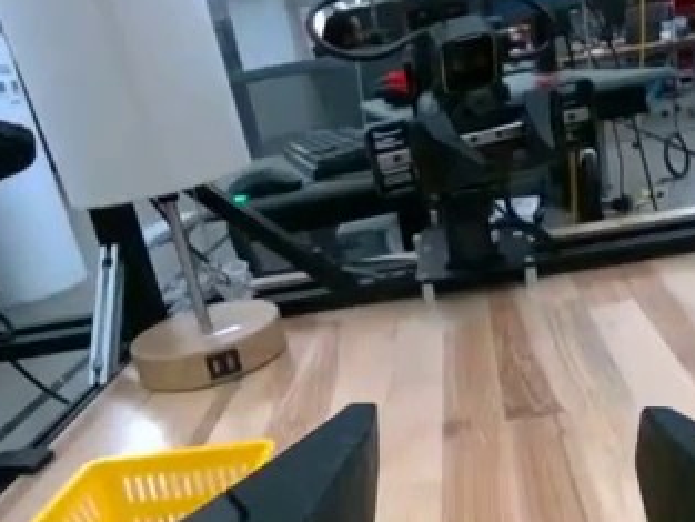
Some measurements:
### Find the difference in distance from the camera, the spot at pixel (89, 394) versus the spot at pixel (596, 500).
12.7 inches

### So how far is the spot at pixel (198, 469) from the spot at pixel (89, 394)?
12.7 inches

### What's the range from the camera to the spot at pixel (451, 432)?
19.0 inches

### Distance, the spot at pixel (374, 283) to the spot at pixel (596, 500)?
16.8 inches

### Which is further off, the spot at pixel (374, 283) or the spot at pixel (394, 123)?
The spot at pixel (374, 283)

### Hey, which is nearer the camera, the spot at pixel (198, 469) or the spot at pixel (207, 247)?
The spot at pixel (198, 469)

